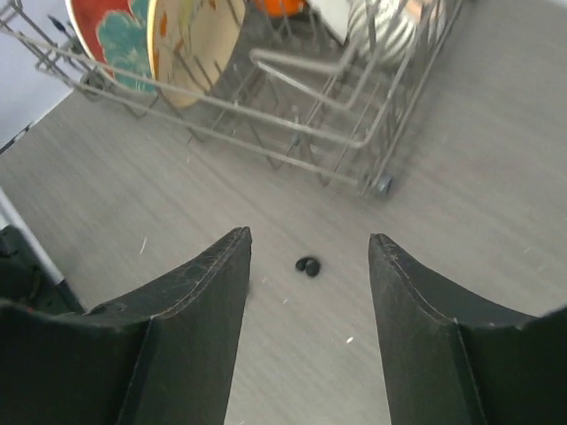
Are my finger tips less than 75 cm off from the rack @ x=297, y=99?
yes
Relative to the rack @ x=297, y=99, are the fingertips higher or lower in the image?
lower
